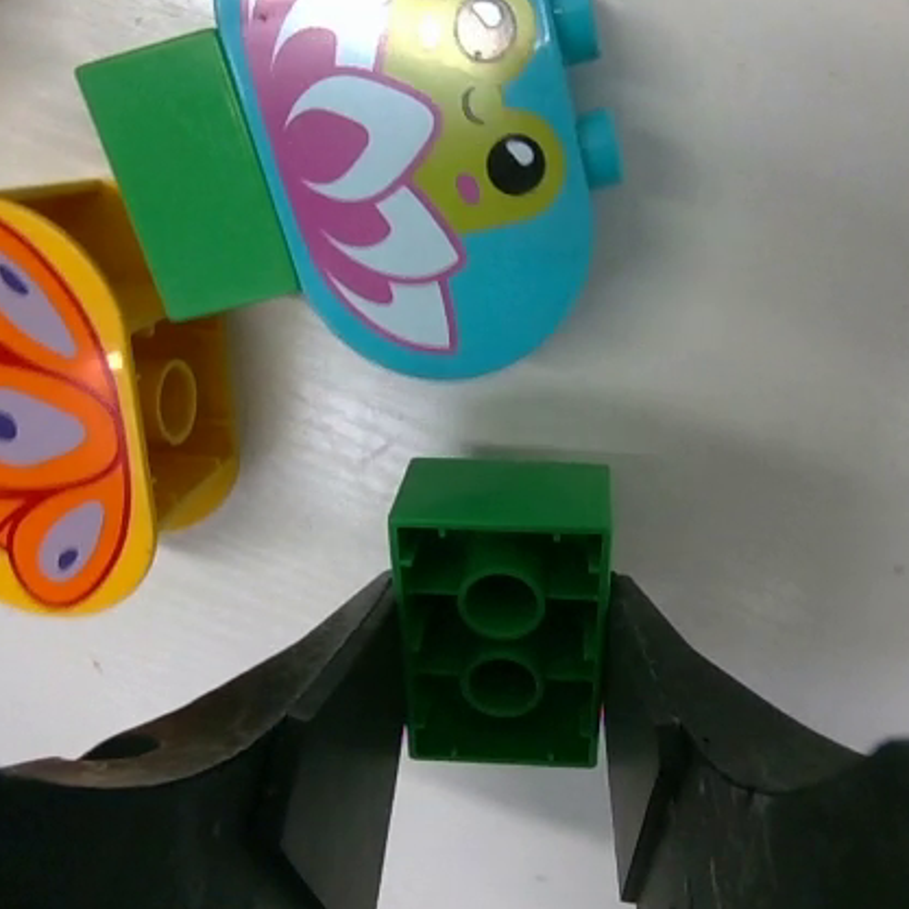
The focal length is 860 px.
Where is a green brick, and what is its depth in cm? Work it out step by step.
Location: (502, 543)
Opposite edges: (493, 761), (503, 460)
Span in pixels = √((503 - 493)² + (761 - 460)²) = 301 px
Physical span ≈ 5.0 cm
Depth = focal length × physical span / span in pixels = 860 × 5.0 / 301 = 14.3 cm
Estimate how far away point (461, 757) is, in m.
0.141
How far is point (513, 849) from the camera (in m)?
0.185
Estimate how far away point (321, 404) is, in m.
0.148
